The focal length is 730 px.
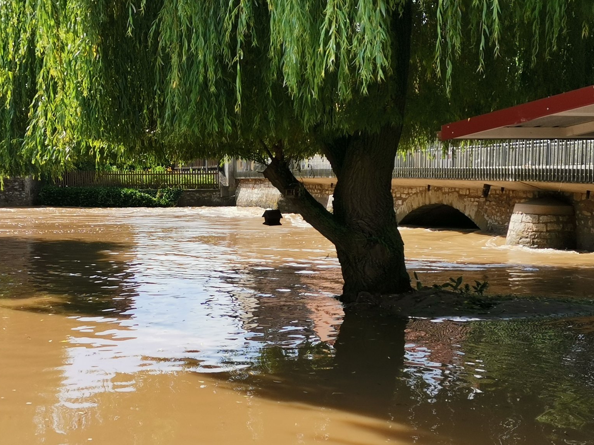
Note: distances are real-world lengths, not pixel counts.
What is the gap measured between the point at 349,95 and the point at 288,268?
7.89 m

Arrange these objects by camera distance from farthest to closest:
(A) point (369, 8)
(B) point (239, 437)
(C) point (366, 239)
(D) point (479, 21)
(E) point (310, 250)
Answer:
(E) point (310, 250), (C) point (366, 239), (D) point (479, 21), (A) point (369, 8), (B) point (239, 437)

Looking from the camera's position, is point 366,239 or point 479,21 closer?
point 479,21

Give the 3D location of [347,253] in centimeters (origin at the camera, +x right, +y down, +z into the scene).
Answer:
(64, 40, 943)

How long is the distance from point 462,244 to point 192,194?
749 inches

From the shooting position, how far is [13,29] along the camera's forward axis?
8.69 meters

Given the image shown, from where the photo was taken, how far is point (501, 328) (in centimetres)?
832

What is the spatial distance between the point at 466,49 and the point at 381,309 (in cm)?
327

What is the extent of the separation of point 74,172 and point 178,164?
27968 mm

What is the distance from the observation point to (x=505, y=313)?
9.09 m

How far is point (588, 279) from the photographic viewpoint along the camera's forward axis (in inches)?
489

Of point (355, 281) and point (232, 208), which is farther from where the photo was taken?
point (232, 208)

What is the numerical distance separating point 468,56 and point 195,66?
347 cm

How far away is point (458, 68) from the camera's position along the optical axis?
8468mm

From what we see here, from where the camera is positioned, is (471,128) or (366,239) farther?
(366,239)

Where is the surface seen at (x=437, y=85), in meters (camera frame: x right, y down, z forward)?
(1.69, -1.65, 8.87)

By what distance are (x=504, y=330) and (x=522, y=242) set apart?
901 centimetres

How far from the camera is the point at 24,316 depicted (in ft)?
29.2

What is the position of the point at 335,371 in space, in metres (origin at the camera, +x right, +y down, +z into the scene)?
(0.34, 1.33, 6.53)

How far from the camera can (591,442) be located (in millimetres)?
4793

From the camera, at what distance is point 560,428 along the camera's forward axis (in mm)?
5021

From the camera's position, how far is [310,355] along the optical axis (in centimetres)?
707

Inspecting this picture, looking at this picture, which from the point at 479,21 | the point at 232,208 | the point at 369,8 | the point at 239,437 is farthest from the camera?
the point at 232,208
